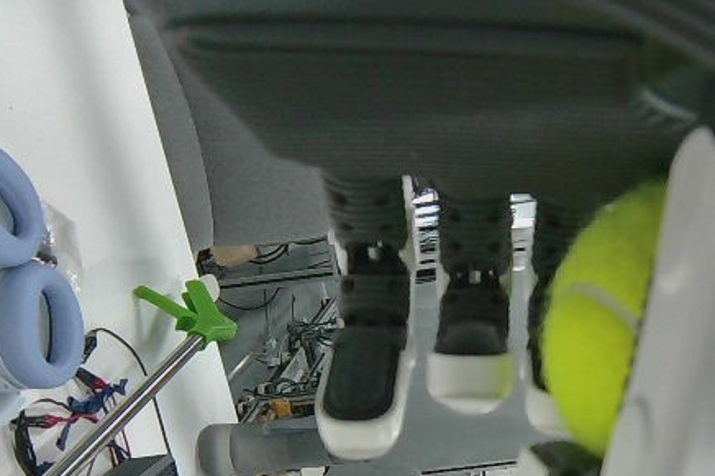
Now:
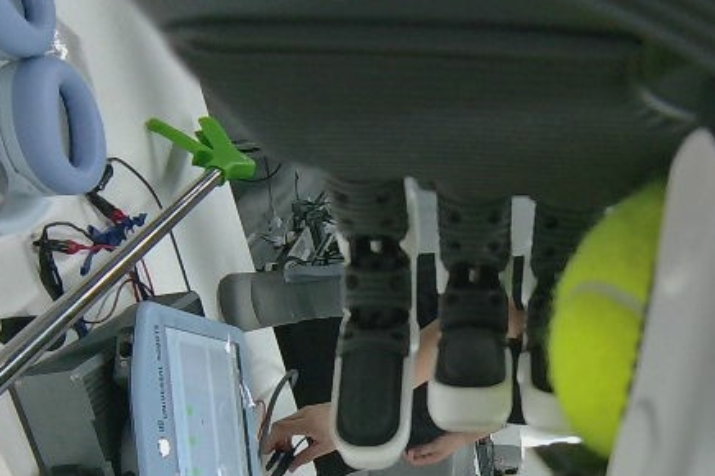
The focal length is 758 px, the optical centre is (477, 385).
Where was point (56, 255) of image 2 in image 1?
[32, 431]
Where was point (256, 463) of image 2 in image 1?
out of view
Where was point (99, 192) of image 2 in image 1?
[81, 364]
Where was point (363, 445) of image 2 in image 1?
moved
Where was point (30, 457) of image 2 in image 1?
out of view
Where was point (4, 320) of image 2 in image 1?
out of view
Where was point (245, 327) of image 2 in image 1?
out of view
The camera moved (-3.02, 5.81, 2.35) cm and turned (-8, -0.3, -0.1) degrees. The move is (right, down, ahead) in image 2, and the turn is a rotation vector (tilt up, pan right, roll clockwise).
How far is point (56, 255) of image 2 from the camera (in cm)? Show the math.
Match in image 1: (32, 431)
Lens distortion: small
Without the rotation = (32, 431) rotated by (8, 0.3, 0.1) degrees = (37, 324)
Disparity in y = 324 - 255 = 69 px
Pixels from centre = 324 - 385 = -61 px
Depth = (focal length × move down - pixels from centre × move ahead) / disparity = (758 × 5.81 - (-61) × 2.35) / 69 = (4403.98 - (-143.35)) / 69 = 4547.33 / 69 = 65.9 cm
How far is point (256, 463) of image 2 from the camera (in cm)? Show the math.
Match in image 1: out of view, so can't triangulate
Estimated depth ≈ 81.1 cm
